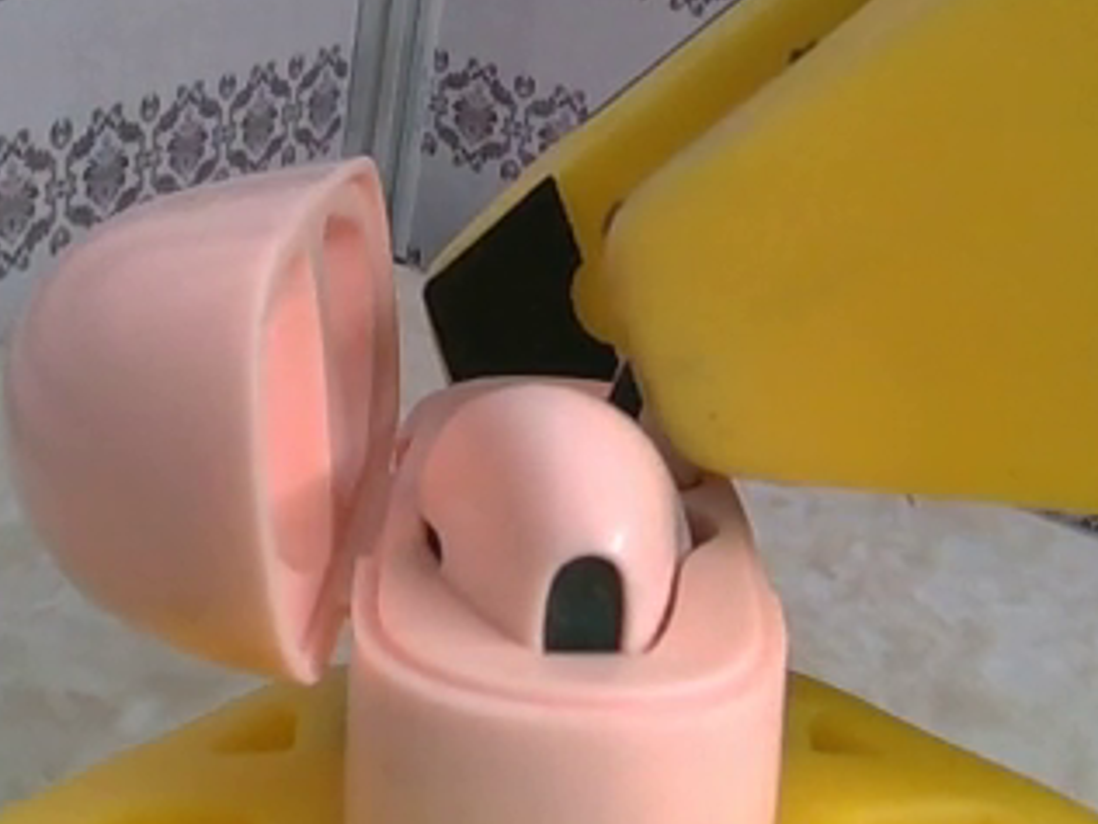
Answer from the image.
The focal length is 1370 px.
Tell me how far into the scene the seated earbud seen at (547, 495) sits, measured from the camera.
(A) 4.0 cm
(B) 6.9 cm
B
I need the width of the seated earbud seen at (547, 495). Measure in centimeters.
1.4 cm
